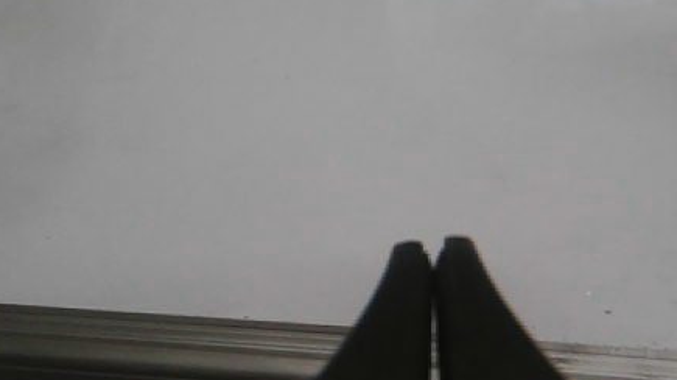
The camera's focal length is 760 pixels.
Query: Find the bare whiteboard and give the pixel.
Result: (165, 122)
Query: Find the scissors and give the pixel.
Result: I'd need a view that shows the scissors, and this one doesn't.
